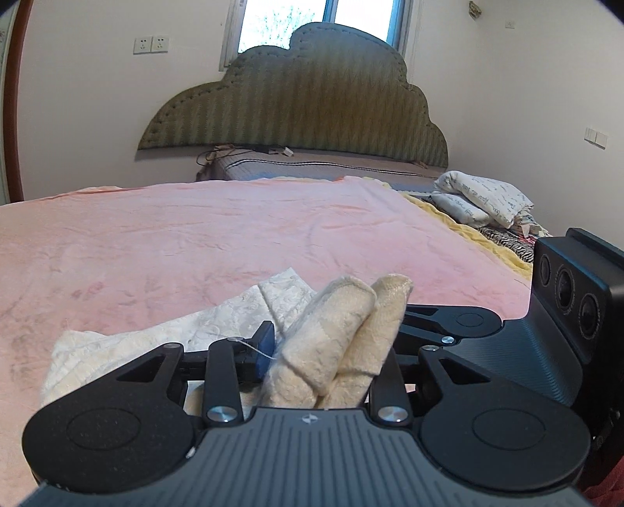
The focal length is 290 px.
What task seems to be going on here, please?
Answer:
The gripper seems to be handling or folding a pale piece of fabric.
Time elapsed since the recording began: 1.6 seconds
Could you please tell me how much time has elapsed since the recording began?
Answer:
The elapsed time is 1.6 seconds.
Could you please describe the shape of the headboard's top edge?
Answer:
Curved and scalloped, with a raised centre
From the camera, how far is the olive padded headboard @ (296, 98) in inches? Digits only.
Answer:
55.6
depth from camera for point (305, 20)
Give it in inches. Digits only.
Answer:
49.5
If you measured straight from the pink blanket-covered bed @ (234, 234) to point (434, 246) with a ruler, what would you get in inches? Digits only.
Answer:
16.7
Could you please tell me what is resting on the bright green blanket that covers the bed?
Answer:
The blanket is actually pink rather than bright green, and a whitish cloth is resting on it.
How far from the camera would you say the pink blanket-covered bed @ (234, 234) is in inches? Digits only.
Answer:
20.0
